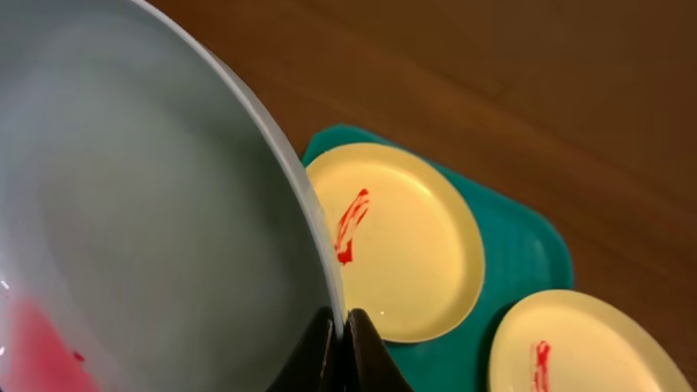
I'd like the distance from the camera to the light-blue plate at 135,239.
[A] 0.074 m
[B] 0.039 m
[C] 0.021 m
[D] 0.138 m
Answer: [D]
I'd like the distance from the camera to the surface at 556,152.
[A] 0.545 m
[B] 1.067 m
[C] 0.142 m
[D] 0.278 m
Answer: [A]
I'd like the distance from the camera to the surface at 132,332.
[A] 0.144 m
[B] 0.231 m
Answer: [A]
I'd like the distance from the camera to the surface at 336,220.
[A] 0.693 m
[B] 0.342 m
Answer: [B]
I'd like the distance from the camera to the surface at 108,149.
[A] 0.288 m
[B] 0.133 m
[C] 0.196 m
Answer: [B]
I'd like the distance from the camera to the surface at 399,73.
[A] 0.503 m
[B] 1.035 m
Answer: [A]
